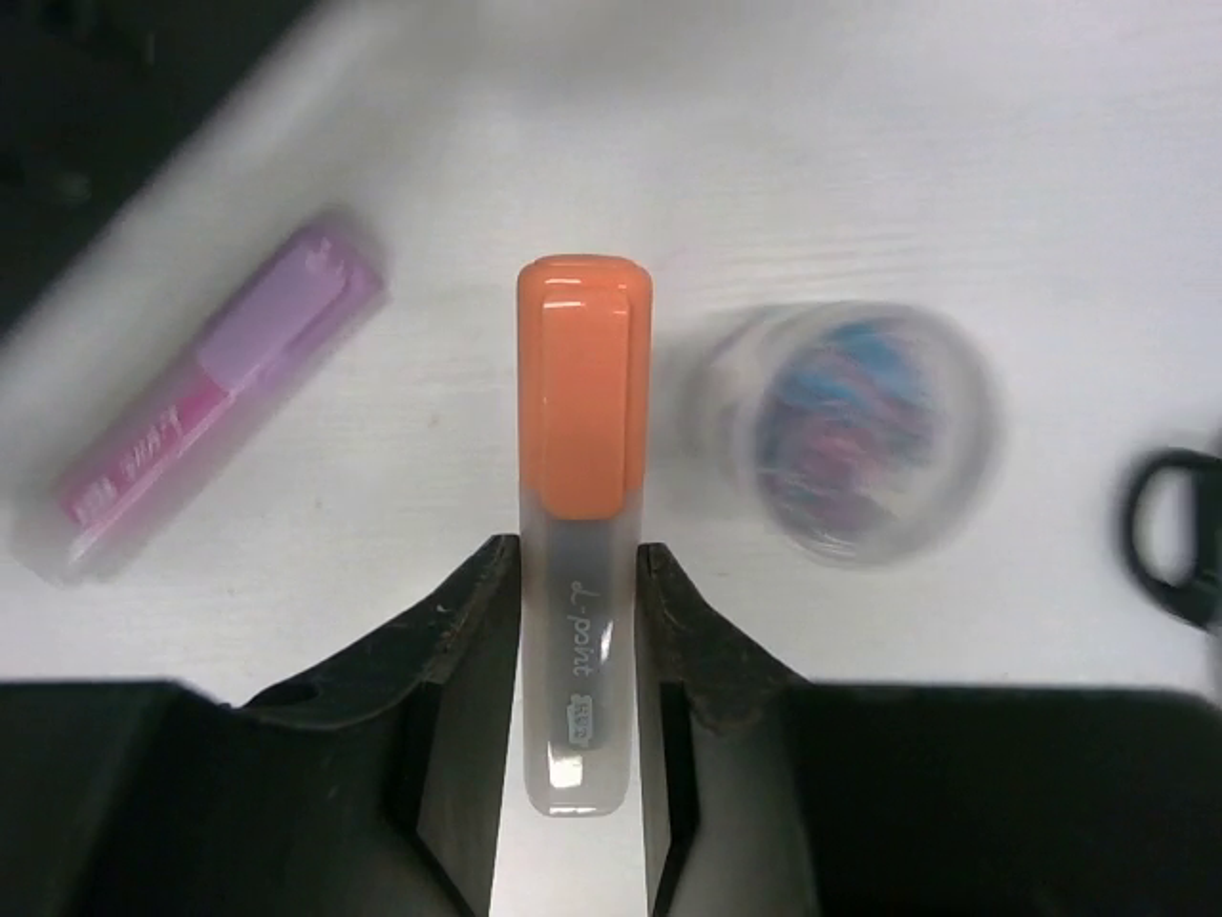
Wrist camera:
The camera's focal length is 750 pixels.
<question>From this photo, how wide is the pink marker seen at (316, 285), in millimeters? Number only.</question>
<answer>24</answer>
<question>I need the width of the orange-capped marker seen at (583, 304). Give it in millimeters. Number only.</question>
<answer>21</answer>
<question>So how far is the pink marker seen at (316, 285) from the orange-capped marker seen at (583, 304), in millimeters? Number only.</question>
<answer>91</answer>
